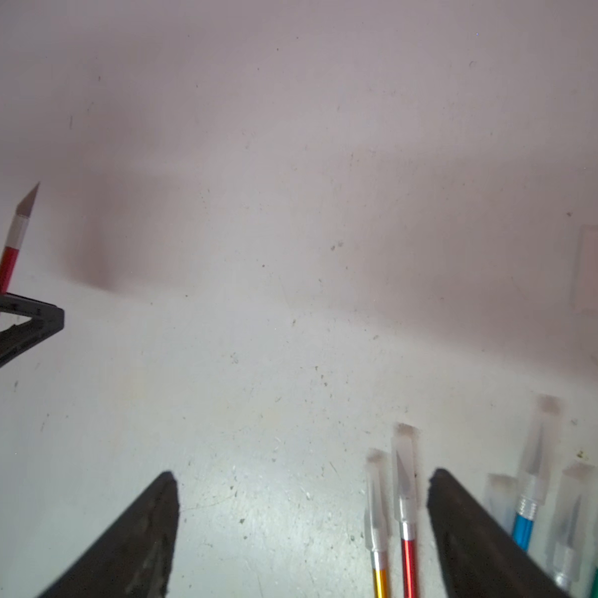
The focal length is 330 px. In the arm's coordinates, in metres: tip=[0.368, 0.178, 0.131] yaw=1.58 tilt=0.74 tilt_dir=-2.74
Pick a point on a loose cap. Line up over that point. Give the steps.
Loose cap: at (591, 269)
Where the gripper would land: (373, 428)
Offset right in the picture ≈ 0.121 m
Offset up in the picture ≈ 0.083 m
Picture right, in the arm's axes = (cos(yaw), sin(yaw)) = (cos(1.58), sin(1.58)) = (-0.009, 1.000)
Picture up, in the arm's axes = (-sin(yaw), cos(yaw)) = (-1.000, -0.009)
Move = offset right × picture right + offset up × picture up = 0.121 × (-0.009, 1.000) + 0.083 × (-1.000, -0.009) = (-0.084, 0.120) m
New position = tip + move = (0.368, 0.178) + (-0.084, 0.120) = (0.284, 0.298) m
Distance to move = √((-0.084)² + 0.120²) = 0.146 m
Lined up to begin with (within 0.02 m)? 0.146 ≥ 0.02, so no
